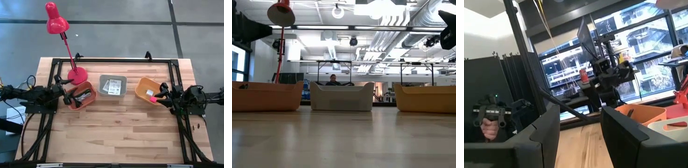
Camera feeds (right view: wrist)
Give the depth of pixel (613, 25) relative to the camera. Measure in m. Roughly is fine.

roughly 3.53 m

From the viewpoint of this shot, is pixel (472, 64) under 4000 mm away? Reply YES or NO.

YES

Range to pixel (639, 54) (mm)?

roughly 3578 mm

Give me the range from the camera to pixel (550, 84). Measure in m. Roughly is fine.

roughly 3.65 m

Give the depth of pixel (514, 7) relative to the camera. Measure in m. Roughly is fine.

roughly 0.74 m

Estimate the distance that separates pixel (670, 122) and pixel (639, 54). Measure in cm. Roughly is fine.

roughly 348 cm

